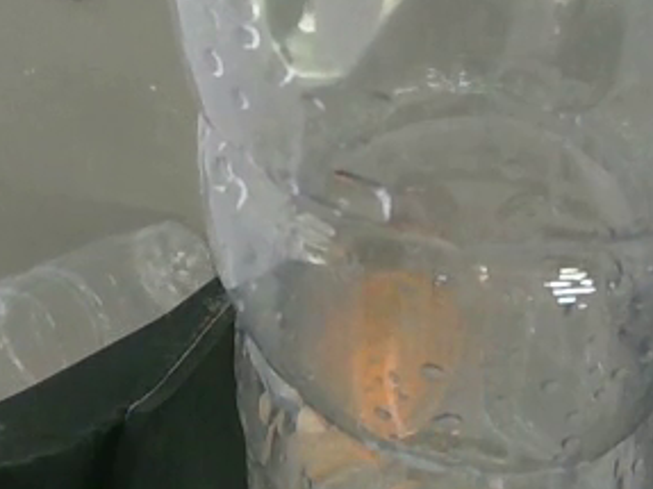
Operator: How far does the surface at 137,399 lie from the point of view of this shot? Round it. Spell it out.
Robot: nine centimetres
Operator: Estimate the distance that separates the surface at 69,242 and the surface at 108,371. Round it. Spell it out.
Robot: forty-eight centimetres
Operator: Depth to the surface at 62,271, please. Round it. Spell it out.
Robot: forty-four centimetres
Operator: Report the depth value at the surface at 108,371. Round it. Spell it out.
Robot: ten centimetres
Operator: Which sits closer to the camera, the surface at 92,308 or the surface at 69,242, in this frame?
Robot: the surface at 92,308
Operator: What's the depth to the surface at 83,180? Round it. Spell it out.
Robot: fifty-four centimetres
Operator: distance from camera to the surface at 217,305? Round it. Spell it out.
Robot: twelve centimetres
